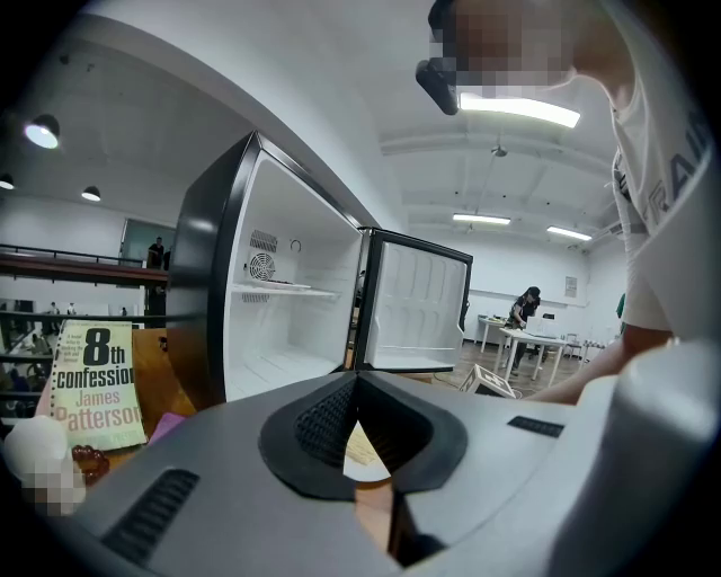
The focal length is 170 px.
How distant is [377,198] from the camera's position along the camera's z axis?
264.5cm

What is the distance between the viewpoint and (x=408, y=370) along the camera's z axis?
1.619 feet

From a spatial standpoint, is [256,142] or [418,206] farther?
[418,206]

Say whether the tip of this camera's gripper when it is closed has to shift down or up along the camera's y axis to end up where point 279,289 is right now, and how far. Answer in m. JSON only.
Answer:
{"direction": "up", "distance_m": 0.053}

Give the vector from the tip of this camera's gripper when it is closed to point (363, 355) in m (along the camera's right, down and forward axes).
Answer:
(0.014, 0.156, 0.402)

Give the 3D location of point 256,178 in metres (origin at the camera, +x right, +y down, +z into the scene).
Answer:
(-0.162, -0.179, 0.225)

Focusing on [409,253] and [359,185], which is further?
[359,185]

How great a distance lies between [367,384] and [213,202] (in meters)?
0.284

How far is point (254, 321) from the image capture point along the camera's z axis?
43.9 cm

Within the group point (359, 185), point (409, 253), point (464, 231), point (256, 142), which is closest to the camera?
point (256, 142)

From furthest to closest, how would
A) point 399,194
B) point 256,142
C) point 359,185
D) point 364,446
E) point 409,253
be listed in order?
point 399,194 → point 359,185 → point 409,253 → point 364,446 → point 256,142

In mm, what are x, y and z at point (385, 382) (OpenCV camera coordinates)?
(17, 53, 88)

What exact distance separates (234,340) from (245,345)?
37mm

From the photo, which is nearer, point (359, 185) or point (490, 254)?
point (359, 185)

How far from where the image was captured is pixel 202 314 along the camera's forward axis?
167mm

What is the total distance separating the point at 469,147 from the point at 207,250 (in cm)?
331.6

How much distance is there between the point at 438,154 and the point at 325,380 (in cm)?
356.9

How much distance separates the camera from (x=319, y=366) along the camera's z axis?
45.6 cm

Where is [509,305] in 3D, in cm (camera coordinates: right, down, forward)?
(415.3, 47.0, 368.2)

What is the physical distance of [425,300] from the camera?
0.552m

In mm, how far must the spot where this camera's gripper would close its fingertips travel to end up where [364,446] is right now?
265

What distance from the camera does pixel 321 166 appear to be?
1.435 m

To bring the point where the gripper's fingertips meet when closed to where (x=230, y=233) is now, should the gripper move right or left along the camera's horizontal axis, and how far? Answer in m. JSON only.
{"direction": "left", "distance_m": 0.160}

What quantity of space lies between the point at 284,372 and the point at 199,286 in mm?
305

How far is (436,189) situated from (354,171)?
7.993 ft

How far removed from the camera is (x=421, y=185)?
325.7 centimetres

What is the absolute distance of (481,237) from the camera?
158.27 inches
